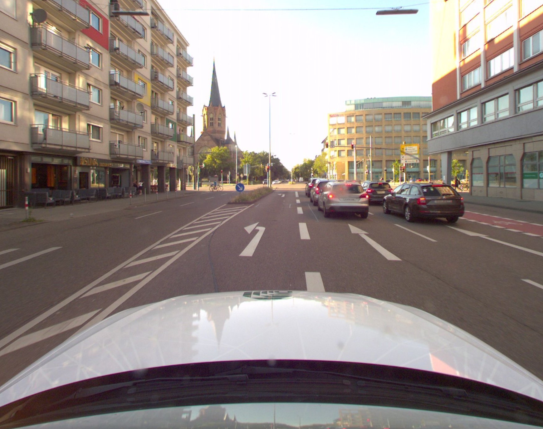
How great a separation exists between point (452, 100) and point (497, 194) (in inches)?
397

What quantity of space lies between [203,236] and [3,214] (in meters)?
11.9

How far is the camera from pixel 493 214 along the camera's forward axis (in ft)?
45.8

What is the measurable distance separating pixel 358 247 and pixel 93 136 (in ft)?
75.2

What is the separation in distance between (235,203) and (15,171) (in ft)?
40.6

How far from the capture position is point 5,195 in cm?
1604

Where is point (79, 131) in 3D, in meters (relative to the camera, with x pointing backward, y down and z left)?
(-20.18, -5.70, 13.40)

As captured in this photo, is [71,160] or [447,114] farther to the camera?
[447,114]

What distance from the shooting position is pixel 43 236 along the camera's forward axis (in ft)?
30.1

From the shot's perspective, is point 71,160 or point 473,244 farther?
point 71,160

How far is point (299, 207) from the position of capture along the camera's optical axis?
55.4ft

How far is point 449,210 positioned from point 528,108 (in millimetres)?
14922

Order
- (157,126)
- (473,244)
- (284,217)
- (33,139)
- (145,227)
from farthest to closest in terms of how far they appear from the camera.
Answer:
(157,126) → (33,139) → (284,217) → (145,227) → (473,244)

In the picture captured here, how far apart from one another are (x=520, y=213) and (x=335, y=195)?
939 centimetres

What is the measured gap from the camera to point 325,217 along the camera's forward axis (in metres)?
12.7

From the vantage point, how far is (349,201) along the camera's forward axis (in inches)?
467

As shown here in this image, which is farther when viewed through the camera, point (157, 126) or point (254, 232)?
point (157, 126)

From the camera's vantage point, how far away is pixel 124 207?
18.3 metres

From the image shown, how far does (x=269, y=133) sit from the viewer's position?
147 feet

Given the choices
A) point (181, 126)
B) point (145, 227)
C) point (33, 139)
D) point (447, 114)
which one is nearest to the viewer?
point (145, 227)

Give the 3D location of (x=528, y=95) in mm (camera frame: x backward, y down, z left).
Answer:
(-19138, -7639, -16506)

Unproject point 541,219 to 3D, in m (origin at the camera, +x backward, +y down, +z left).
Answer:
(-12.52, 0.14, -10.76)

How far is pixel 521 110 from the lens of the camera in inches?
765
